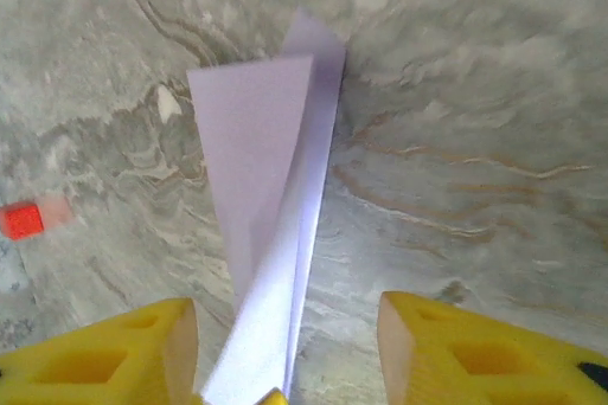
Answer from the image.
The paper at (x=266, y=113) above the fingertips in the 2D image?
Yes
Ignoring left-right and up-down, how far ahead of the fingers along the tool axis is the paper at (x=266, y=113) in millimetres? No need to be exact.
Approx. 85 millimeters
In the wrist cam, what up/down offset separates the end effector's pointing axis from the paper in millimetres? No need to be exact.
Up by 11 millimeters
